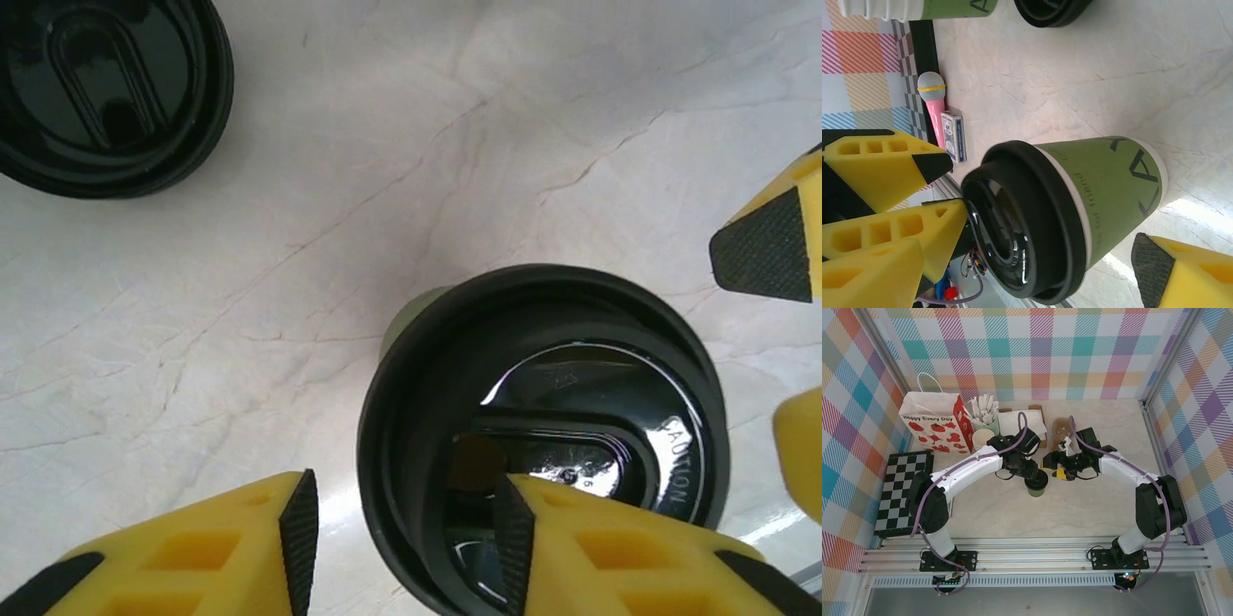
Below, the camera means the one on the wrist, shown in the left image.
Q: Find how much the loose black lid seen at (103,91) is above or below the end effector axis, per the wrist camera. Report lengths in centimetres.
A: The loose black lid seen at (103,91) is 6.4 centimetres up.
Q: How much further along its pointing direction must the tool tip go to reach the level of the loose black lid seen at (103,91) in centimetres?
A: 12.1 centimetres in the pointing direction.
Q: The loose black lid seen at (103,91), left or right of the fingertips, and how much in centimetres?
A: Best guess: 10.5 centimetres to the left.
